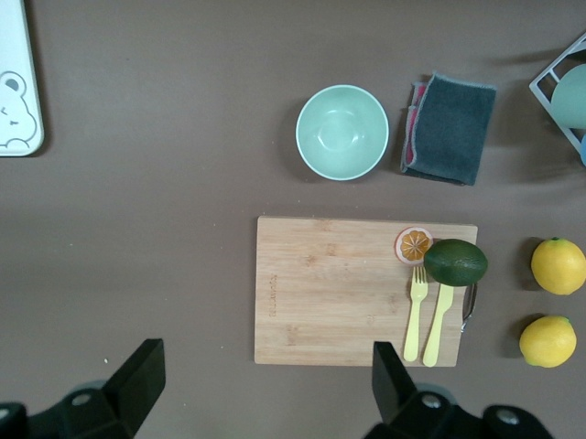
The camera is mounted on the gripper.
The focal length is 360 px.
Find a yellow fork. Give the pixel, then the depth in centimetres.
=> (416, 312), 55 centimetres
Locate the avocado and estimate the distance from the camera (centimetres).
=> (456, 262), 47 centimetres
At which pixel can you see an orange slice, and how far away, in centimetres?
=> (414, 246), 52 centimetres
